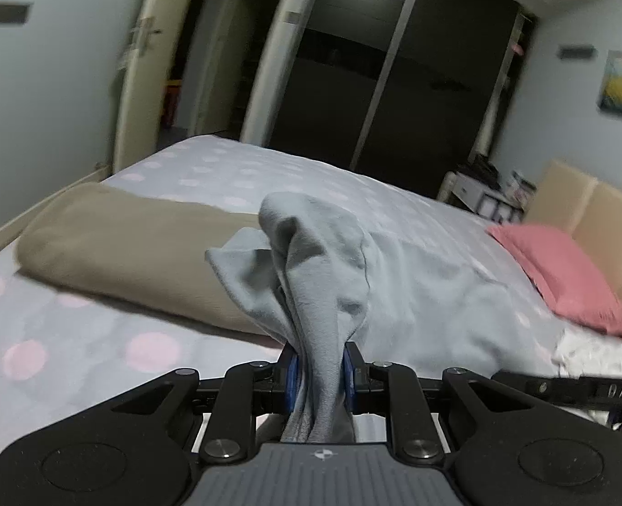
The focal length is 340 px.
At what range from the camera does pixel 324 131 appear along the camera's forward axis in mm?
2415

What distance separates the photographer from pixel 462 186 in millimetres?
2134

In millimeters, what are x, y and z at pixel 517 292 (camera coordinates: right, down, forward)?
(679, 125, 968)

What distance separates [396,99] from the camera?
226.2 centimetres

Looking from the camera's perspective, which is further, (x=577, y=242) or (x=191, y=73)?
(x=191, y=73)

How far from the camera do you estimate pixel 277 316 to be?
0.480ft

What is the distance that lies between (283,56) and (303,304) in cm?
241.4

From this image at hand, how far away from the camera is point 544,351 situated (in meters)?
0.692

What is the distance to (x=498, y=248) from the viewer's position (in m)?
1.347

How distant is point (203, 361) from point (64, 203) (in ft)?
1.295

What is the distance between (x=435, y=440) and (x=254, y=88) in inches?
100.16

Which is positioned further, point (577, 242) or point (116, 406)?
point (577, 242)

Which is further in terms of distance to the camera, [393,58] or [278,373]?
[393,58]

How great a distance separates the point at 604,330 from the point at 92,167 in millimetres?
2837

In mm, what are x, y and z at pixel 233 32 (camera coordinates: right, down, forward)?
(-835, -2314, 2957)

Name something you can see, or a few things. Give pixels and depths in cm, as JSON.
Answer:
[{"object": "pink pillow", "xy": [557, 274], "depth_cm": 103.7}, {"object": "light grey-blue garment", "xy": [321, 255], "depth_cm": 16.0}, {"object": "bed", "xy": [71, 328], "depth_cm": 38.4}, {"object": "folded beige garment", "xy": [130, 247], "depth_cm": 47.2}, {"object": "white patterned cloth", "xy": [602, 351], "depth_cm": 64.7}, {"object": "beige headboard", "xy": [616, 219], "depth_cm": 107.8}]

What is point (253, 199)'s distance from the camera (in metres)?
0.986

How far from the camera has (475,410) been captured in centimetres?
6.7
